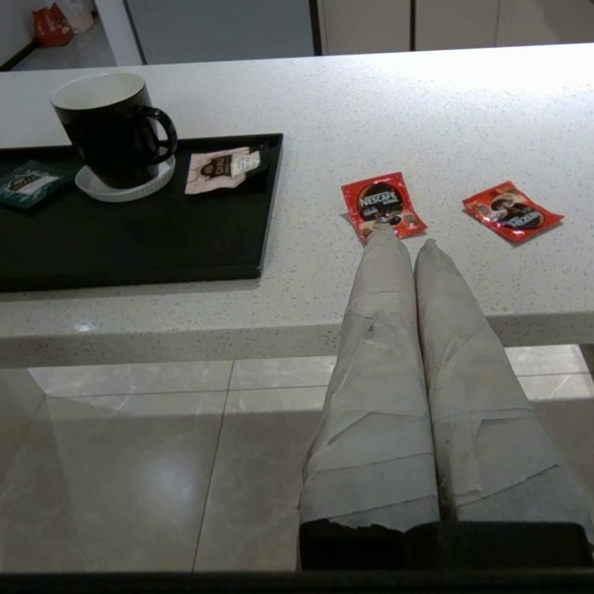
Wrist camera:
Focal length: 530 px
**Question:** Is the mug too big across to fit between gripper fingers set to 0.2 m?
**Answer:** No

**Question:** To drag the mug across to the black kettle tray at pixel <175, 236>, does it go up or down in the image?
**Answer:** Down

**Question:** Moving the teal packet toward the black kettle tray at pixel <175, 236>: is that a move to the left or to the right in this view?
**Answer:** Right

